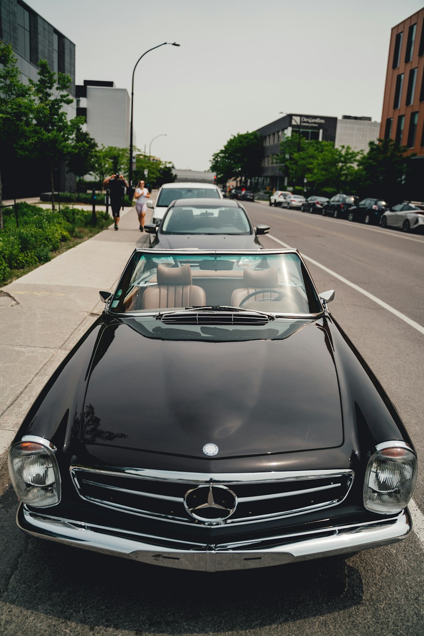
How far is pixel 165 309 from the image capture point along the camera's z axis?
12.5ft

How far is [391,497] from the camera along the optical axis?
239 centimetres

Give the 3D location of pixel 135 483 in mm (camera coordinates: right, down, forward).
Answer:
(-319, 691, 2297)

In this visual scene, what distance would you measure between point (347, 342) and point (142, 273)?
1.68 metres

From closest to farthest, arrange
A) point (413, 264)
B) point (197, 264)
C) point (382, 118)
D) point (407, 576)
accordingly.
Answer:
1. point (407, 576)
2. point (197, 264)
3. point (413, 264)
4. point (382, 118)

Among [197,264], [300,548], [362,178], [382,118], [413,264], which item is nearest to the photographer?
[300,548]

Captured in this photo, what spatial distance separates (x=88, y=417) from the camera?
2570 millimetres

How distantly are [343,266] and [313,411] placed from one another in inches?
449

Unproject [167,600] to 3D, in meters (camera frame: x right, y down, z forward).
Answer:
(-0.20, 1.27, 2.46)

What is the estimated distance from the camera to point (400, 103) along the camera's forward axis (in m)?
46.0

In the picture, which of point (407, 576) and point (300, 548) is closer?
point (300, 548)

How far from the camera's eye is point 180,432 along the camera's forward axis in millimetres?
2400

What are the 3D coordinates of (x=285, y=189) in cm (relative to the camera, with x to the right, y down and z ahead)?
(1026, -1803, 7694)

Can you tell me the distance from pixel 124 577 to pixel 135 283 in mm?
2172

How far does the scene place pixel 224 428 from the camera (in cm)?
242

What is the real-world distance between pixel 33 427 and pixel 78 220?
16139mm

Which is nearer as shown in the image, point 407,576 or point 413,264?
point 407,576

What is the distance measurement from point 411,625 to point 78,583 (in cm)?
149

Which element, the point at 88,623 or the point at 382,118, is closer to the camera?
the point at 88,623

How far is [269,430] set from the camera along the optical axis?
244 centimetres

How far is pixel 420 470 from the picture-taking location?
3.70 meters

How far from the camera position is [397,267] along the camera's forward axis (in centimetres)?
1386

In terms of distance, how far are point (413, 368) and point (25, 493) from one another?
15.3ft
